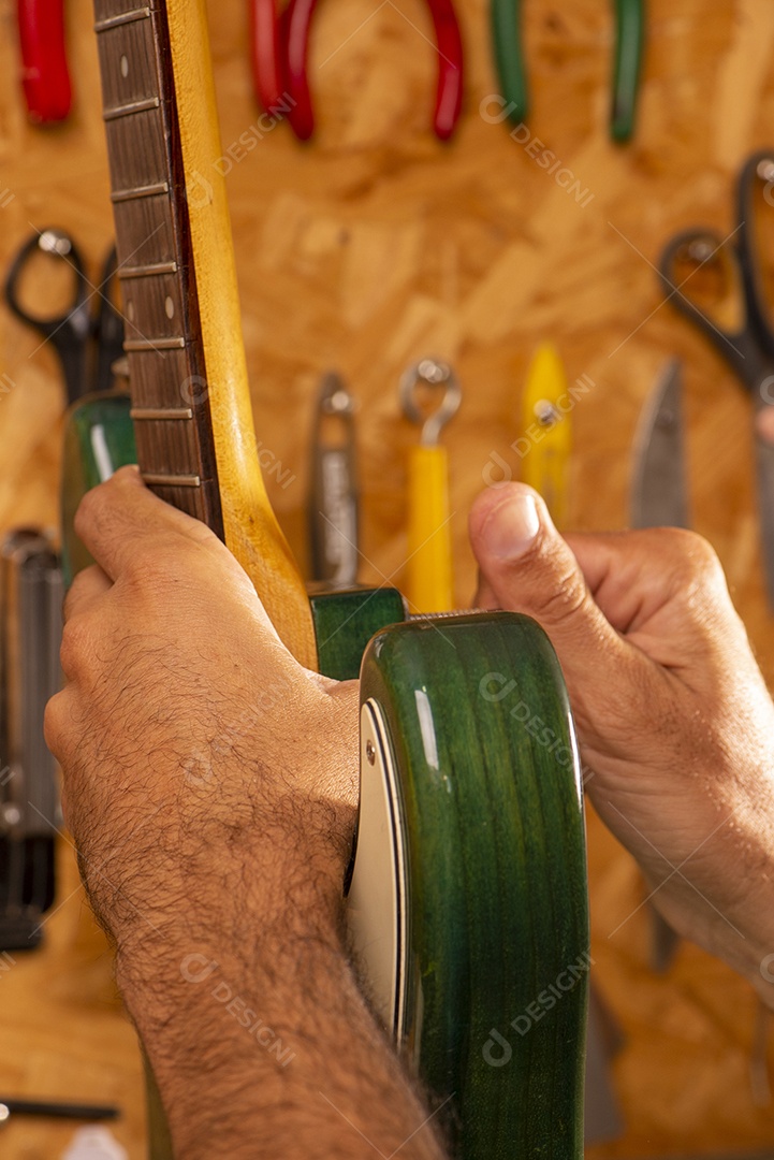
Taking its longest dimension, the hanging tool at (x=659, y=511) measures about 27 cm.
The estimated depth of the hanging tool at (x=659, y=511) from the camera is 74 cm.
The distance from the camera to the hand tool with ring handle at (x=429, y=489) is 71 cm.
